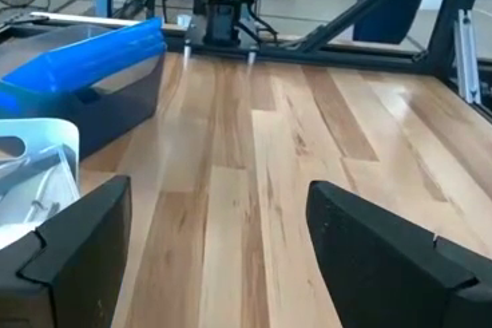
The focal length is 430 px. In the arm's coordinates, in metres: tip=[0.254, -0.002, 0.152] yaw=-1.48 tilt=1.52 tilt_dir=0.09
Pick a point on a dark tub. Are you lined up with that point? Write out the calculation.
Dark tub: pixel (99, 105)
Where the gripper would land if lowered vertically: below the picture
Error right in the picture: about -0.095 m
Error up in the picture: about 0.311 m
Picture right, in the arm's axes = (cos(yaw), sin(yaw)) = (cos(-1.48), sin(-1.48)) = (0.091, -0.996)
Picture up, in the arm's axes = (-sin(yaw), cos(yaw)) = (0.996, 0.091)
Move = error right * picture right + error up * picture up = -0.095 * (0.091, -0.996) + 0.311 * (0.996, 0.091) = (0.301, 0.123) m
New position = tip + move = (0.254, -0.002) + (0.301, 0.123) = (0.555, 0.121) m
Distance to move = sqrt(0.301^2 + 0.123^2) = 0.325 m
Lined up (within 0.02 m)? 0.325 >= 0.02, so no
